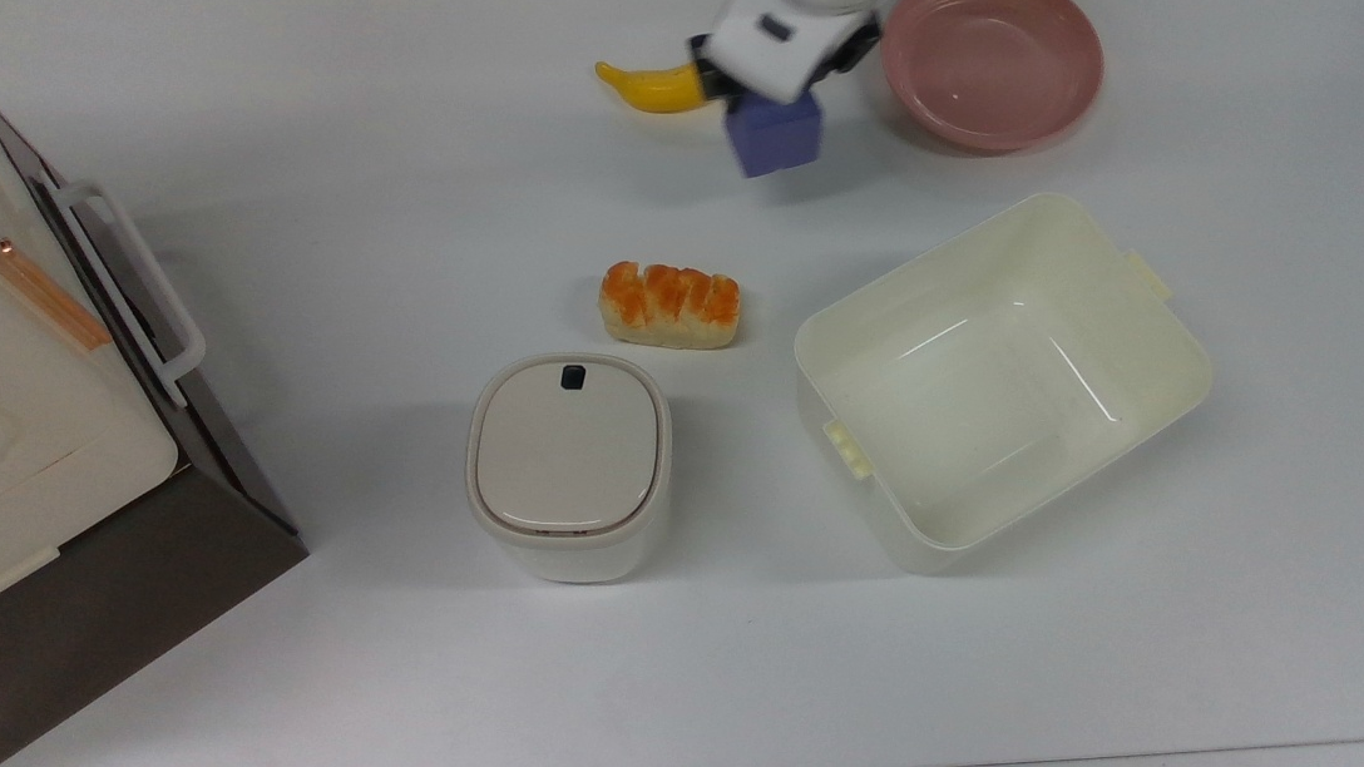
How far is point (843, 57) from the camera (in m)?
0.83
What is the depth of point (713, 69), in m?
0.78
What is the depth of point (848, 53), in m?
0.83
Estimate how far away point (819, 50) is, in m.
0.67
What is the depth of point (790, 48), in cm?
66.7
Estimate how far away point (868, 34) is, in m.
0.80
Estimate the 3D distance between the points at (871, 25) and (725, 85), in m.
0.12
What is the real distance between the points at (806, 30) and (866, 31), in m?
0.15
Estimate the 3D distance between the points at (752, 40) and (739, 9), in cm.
2.0
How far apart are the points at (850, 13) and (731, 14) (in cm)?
7.1
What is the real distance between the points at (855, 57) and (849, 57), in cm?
0.5
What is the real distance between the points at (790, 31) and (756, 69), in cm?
3.0
